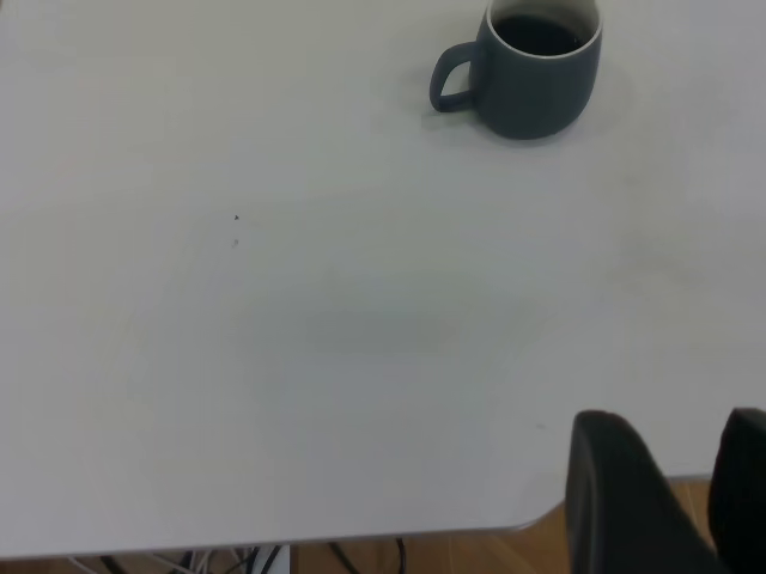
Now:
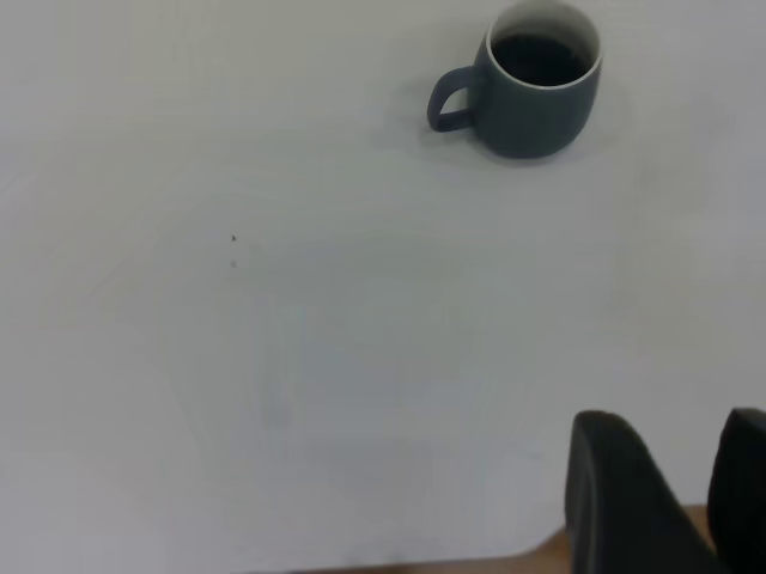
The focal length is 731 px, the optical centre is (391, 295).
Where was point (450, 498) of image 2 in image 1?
[452, 467]
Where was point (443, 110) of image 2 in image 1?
[445, 89]
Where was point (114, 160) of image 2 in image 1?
[117, 141]
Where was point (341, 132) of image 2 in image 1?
[344, 114]
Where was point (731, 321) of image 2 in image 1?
[739, 293]
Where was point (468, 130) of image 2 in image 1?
[470, 113]
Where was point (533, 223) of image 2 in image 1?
[535, 199]
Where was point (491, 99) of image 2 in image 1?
[492, 75]
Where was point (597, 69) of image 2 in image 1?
[598, 41]
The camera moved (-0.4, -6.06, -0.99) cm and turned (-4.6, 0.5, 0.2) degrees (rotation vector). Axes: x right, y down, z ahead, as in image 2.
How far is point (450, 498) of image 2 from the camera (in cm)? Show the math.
Same point in image 1: (452, 467)
Lens distortion: small
Corrected for the turn = (452, 467) rotated by (4.6, -0.5, -0.2) degrees = (445, 406)
Shift in y = 406 - 498 = -92 px
Pixels from centre = 406 - 295 = 111 px
Depth = (focal length × move down - pixels from centre × move ahead) / shift = (731 × (-6.06) - 111 × (-0.99)) / (-92) = (-4429.86 - (-109.89)) / (-92) = -4319.97 / (-92) = 47.0 cm
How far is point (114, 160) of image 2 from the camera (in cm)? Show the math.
Same point in image 1: (117, 141)
Lens distortion: small
Corrected for the turn = (117, 141) rotated by (4.6, -0.5, -0.2) degrees = (103, 79)
Shift in y = 79 - 160 = -81 px
Pixels from centre = 79 - 295 = -216 px
Depth = (focal length × move down - pixels from centre × move ahead) / shift = (731 × (-6.06) - (-216) × (-0.99)) / (-81) = (-4429.86 - 213.84) / (-81) = -4643.7 / (-81) = 57.3 cm
